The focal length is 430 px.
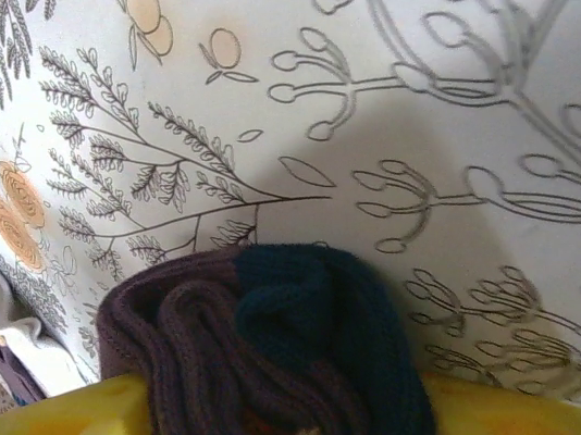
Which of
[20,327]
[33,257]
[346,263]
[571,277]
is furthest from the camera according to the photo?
[20,327]

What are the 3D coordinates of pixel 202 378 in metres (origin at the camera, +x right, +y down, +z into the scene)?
(-0.016, 0.030, 0.078)

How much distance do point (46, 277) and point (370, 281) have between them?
0.181 metres

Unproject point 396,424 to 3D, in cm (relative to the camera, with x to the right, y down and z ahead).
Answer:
(1.8, 3.5, 7.2)

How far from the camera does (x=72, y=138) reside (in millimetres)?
118

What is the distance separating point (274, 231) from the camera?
0.292 feet

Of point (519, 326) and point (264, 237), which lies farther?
point (264, 237)

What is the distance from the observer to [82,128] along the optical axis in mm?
112

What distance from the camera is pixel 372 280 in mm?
78

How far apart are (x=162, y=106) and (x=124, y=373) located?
0.056 metres

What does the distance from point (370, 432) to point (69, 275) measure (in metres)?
0.152

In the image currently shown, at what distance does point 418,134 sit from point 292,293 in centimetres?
3.5

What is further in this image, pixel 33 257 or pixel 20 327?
pixel 20 327

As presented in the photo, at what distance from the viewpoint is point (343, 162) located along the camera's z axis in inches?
2.79

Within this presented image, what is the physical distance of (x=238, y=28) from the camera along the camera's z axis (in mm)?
69

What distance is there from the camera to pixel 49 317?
234mm

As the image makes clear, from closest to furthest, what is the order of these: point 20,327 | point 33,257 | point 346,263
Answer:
point 346,263
point 33,257
point 20,327

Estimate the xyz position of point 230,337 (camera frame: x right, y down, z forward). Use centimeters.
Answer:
(-1.2, 2.4, 8.4)

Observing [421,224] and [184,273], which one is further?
[184,273]

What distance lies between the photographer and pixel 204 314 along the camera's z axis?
88mm

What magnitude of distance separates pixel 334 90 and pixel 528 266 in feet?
0.126

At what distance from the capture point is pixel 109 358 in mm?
90
